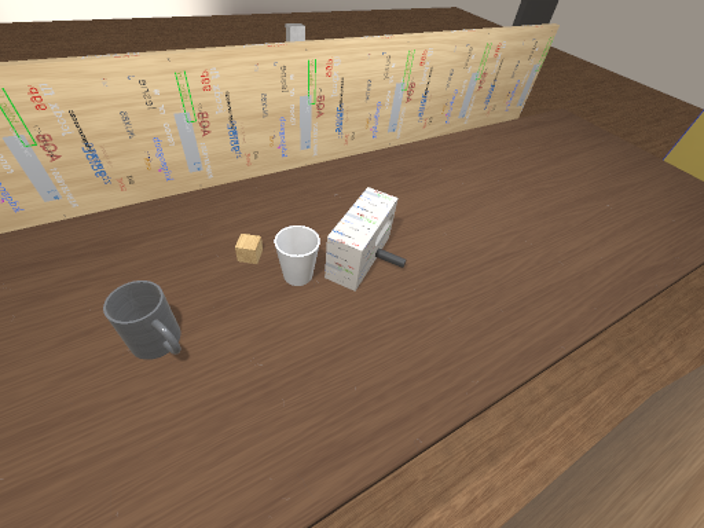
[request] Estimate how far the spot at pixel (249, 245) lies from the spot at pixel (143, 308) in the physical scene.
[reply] Approximately 7.6 inches.
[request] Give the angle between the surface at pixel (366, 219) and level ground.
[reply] Approximately 0 deg.
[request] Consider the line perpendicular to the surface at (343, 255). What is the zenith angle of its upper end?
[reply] Approximately 90 deg.
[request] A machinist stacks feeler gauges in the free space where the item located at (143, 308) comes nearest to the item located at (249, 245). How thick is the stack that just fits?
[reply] Approximately 6.0 inches.
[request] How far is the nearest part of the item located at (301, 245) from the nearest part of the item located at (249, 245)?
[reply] Approximately 1.9 inches.
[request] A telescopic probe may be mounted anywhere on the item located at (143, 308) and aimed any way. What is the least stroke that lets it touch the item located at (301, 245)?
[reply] Approximately 6.8 inches.
